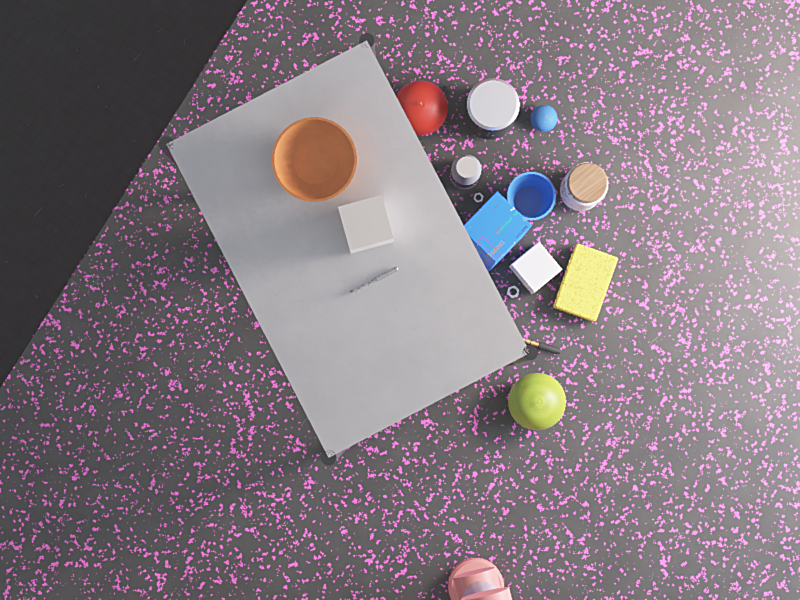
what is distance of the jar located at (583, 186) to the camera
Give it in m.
2.76 metres
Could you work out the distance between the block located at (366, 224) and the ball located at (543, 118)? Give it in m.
0.69 metres
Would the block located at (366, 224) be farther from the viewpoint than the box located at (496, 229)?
nope
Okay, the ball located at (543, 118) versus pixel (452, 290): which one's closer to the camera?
pixel (452, 290)
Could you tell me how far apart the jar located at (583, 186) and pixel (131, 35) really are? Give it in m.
1.36 metres
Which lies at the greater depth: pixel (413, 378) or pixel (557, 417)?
pixel (557, 417)
